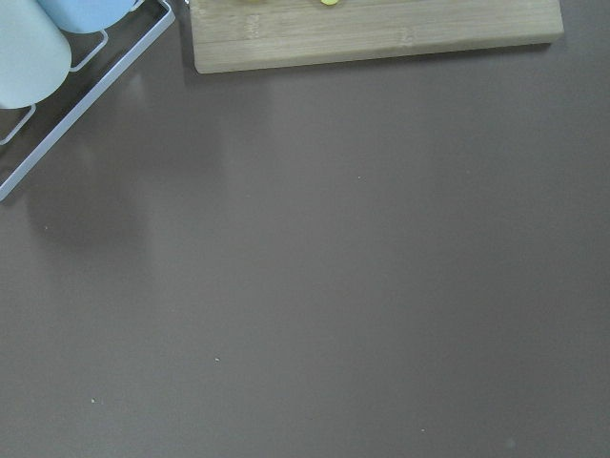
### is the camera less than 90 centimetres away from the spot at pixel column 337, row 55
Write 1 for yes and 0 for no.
1

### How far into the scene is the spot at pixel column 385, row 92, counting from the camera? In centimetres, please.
40.1 centimetres.

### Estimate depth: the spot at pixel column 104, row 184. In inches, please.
15.2 inches.

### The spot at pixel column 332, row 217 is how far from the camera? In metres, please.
0.392 metres.

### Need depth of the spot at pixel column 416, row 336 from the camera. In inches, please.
15.3 inches.

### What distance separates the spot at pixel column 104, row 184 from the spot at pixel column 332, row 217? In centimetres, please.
20.1 centimetres.

